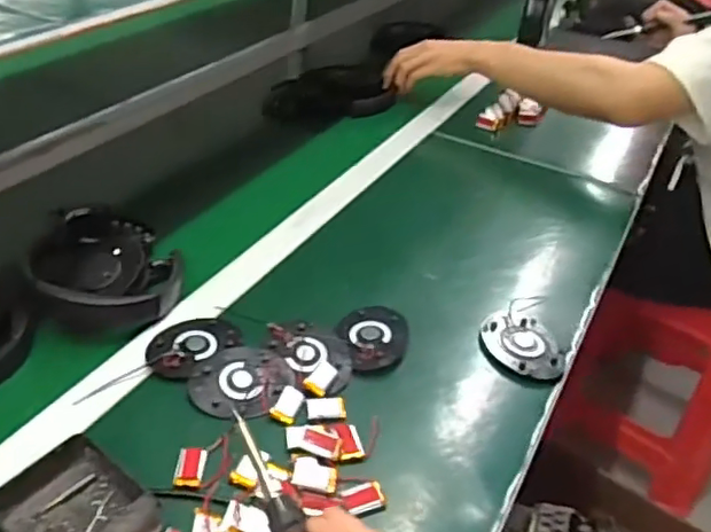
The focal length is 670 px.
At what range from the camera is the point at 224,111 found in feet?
6.392

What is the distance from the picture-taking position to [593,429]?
1.467 meters

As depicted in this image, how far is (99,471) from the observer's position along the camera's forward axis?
0.461 metres

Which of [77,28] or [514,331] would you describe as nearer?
[514,331]

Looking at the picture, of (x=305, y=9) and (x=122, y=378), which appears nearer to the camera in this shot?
(x=122, y=378)

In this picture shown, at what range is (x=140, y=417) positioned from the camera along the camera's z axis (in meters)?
0.501

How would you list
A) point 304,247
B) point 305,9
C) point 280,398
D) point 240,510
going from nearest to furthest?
point 240,510
point 280,398
point 304,247
point 305,9

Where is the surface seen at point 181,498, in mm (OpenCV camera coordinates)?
(-122, 162, 454)

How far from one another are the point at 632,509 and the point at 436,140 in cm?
65.2

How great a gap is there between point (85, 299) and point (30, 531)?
20.9 cm

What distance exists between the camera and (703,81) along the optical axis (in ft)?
3.669

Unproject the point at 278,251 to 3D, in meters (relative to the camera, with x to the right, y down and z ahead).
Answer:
(-0.082, -0.015, 0.691)

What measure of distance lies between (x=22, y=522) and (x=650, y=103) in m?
0.900

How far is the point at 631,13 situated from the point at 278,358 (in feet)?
4.311

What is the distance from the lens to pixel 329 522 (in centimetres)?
39.7

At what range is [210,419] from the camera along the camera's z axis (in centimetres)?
51.4

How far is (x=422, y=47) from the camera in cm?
104.8

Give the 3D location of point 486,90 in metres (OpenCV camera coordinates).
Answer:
(0.209, -0.286, 1.110)

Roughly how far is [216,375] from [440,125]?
0.602 metres

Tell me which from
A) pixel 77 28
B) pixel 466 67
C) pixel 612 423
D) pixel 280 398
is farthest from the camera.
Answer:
pixel 612 423

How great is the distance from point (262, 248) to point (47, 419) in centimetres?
27.7

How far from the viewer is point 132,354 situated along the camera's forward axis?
561mm
